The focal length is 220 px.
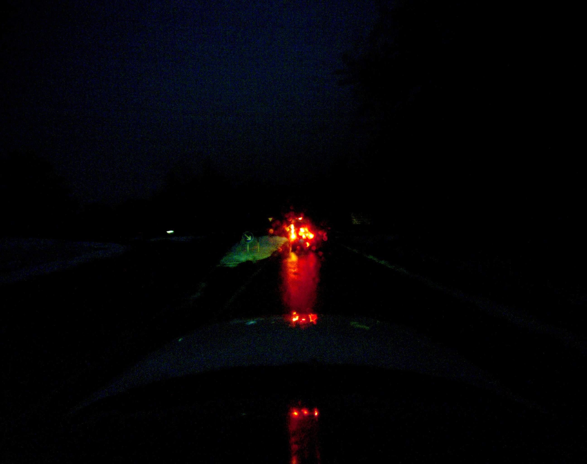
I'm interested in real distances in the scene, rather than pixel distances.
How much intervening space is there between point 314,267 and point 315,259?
85.8 inches

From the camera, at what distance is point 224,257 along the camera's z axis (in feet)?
37.4

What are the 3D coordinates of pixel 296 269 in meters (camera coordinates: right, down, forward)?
(-0.05, 1.44, 8.20)

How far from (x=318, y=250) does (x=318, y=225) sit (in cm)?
5490

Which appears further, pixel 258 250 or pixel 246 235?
pixel 258 250

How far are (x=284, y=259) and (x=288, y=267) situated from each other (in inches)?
77.6

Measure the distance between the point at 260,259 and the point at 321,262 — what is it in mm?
3342

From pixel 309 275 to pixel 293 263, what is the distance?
2.63m

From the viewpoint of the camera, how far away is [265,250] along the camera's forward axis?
528 inches

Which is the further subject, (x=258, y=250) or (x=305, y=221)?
(x=305, y=221)

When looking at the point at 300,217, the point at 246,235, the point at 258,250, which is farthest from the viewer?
the point at 300,217

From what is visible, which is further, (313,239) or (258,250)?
(313,239)

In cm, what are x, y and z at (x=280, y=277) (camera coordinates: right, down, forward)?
(-53, 147, 698)

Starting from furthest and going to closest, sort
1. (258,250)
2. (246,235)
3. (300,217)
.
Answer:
1. (300,217)
2. (258,250)
3. (246,235)

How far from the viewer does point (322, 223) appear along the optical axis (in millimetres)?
70460

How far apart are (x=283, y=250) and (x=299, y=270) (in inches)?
304

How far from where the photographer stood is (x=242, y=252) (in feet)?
39.7

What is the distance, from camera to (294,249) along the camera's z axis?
15.9m

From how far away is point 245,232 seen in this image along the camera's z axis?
11932 millimetres

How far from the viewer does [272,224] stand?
109 ft

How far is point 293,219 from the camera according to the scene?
28.4 meters

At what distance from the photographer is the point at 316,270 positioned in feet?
26.8

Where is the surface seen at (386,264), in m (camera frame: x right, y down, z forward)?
(3.76, 1.39, 9.26)
